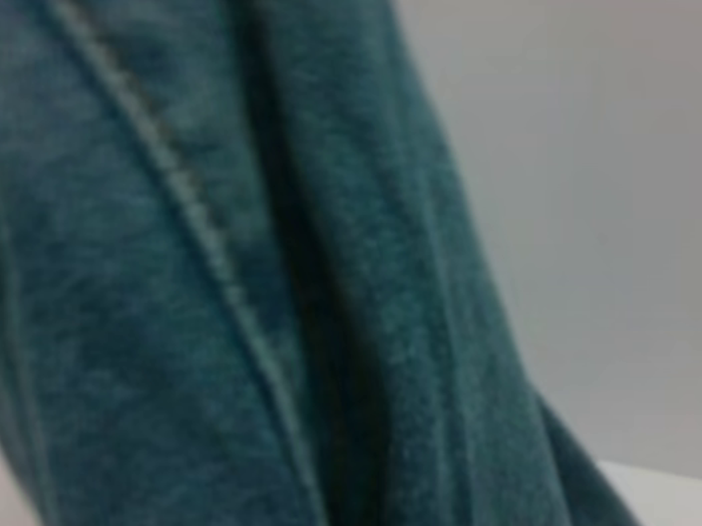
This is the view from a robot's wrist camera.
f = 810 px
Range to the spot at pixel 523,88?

Approximately 12.7in.

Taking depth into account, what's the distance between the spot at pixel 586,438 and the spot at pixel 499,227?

Approximately 4.4in.

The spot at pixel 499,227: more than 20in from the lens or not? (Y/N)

N.

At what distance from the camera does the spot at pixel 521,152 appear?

Approximately 13.2in.

